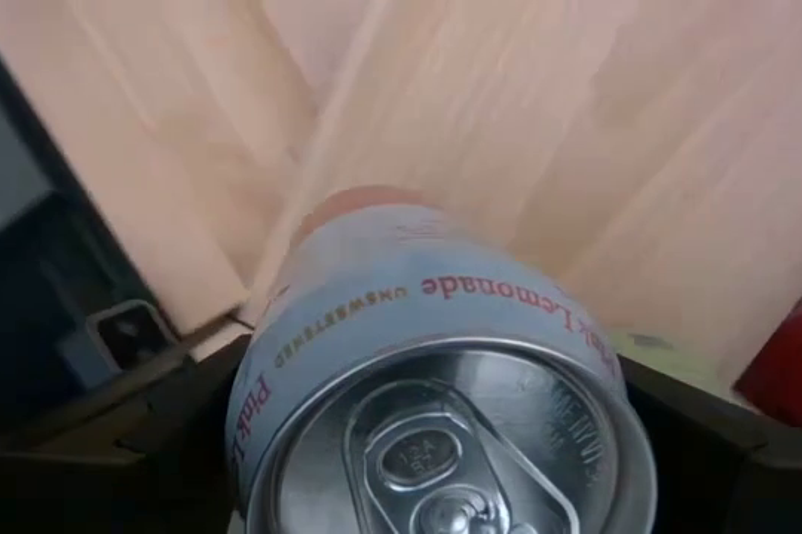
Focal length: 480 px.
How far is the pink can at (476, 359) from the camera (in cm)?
7.4
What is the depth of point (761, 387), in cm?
19.0
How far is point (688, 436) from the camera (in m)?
0.066
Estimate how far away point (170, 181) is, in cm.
26.1
